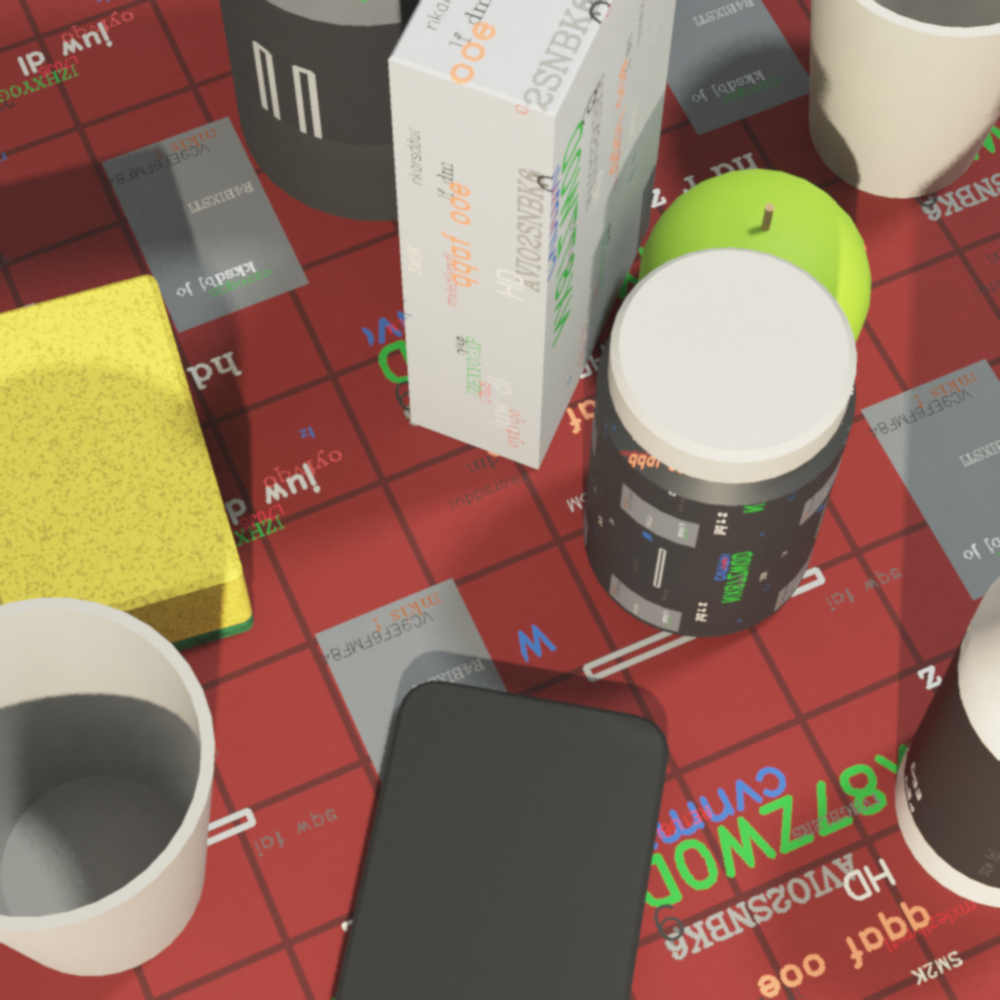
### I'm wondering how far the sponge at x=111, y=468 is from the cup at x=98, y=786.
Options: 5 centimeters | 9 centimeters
9 centimeters

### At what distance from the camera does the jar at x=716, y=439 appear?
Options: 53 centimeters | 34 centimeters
53 centimeters

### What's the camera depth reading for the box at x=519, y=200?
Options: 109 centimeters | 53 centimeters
53 centimeters

